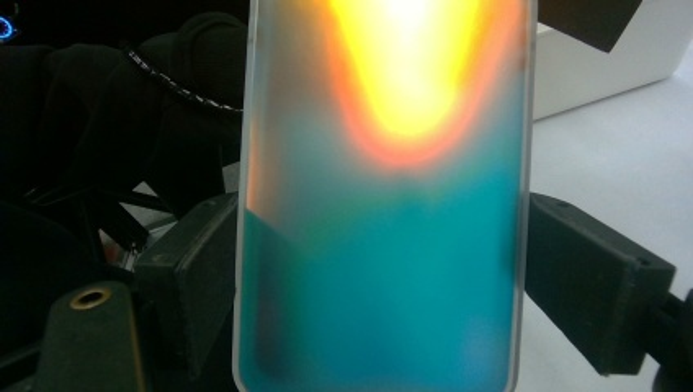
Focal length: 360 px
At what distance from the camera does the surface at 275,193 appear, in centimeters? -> Around 8.1 centimeters
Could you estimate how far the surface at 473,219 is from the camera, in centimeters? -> Around 8.1 centimeters
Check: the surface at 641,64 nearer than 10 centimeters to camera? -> No
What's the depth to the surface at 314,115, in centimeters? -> Around 8.1 centimeters
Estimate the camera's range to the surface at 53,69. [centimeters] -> Around 31.0 centimeters
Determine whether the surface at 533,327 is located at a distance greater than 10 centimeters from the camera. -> Yes
